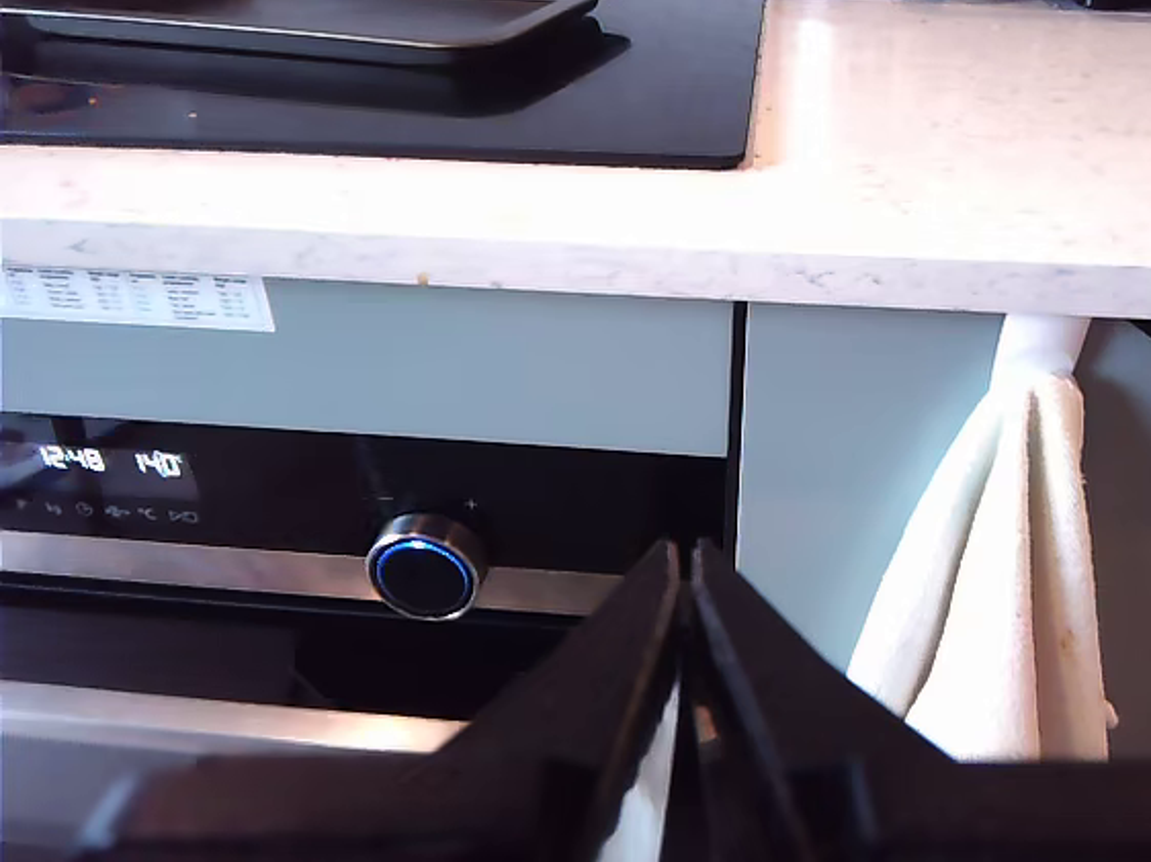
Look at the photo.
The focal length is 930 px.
| the icon-lit knob width estimate (cm) | 4.9 |
